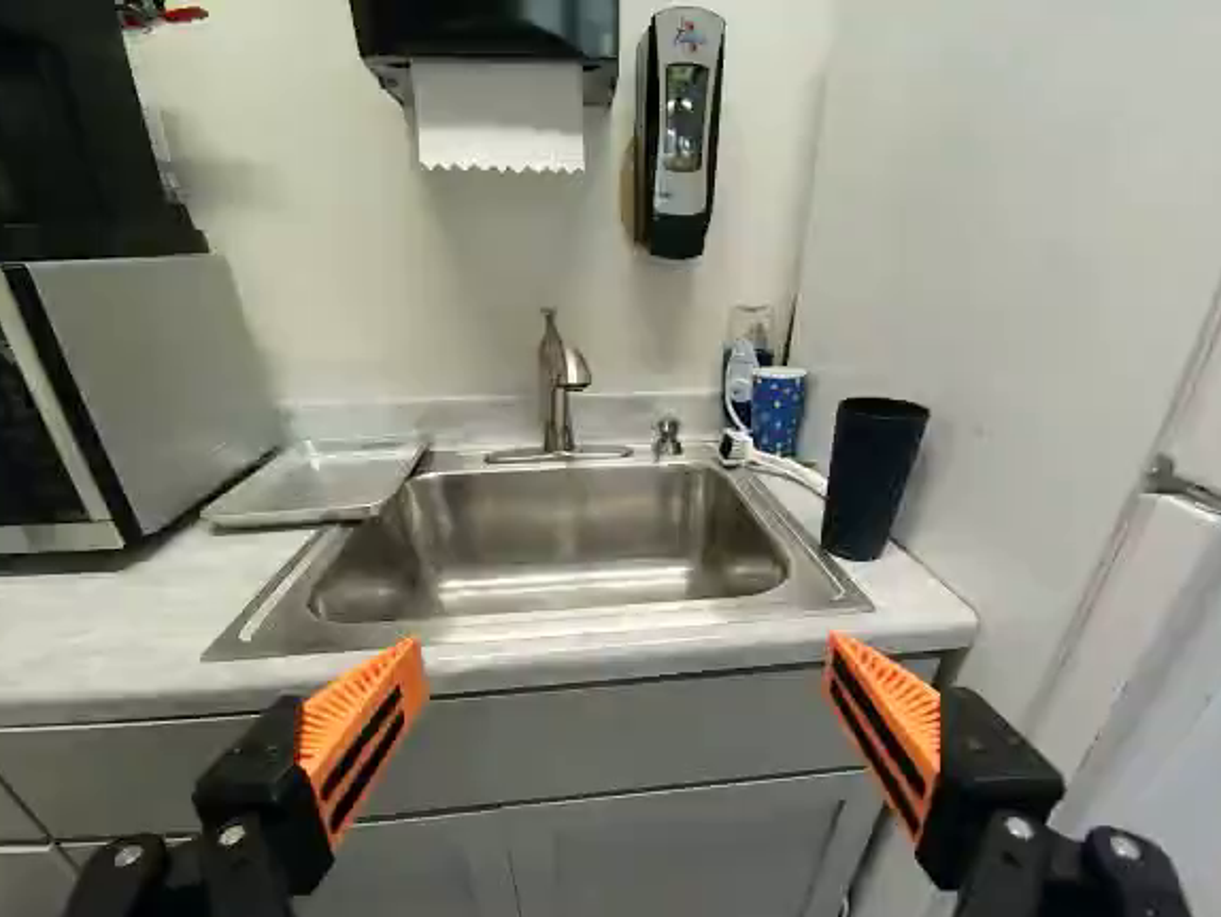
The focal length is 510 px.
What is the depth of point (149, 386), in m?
0.603
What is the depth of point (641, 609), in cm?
51.0
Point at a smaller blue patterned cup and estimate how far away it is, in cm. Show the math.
Pixel: (777, 403)
Opposite edges: (752, 408), (803, 413)
Size in pixels = √((803 − 752)² + (413 − 408)²) = 51 px
True size ≈ 8.3 cm
Distance from the camera = focal length × true size / size in pixels = 510 × 8.3 / 51 = 83.0 cm
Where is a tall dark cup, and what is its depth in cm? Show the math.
Pixel: (877, 477)
Opposite edges: (861, 560), (885, 398)
Size in pixels = √((885 − 861)² + (560 − 398)²) = 164 px
True size ≈ 18.3 cm
Distance from the camera = focal length × true size / size in pixels = 510 × 18.3 / 164 = 56.9 cm
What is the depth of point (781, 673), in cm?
49.4
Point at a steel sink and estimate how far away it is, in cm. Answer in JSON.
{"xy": [579, 556], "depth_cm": 91.8}
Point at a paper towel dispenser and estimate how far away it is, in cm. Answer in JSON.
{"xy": [492, 107], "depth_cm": 61.3}
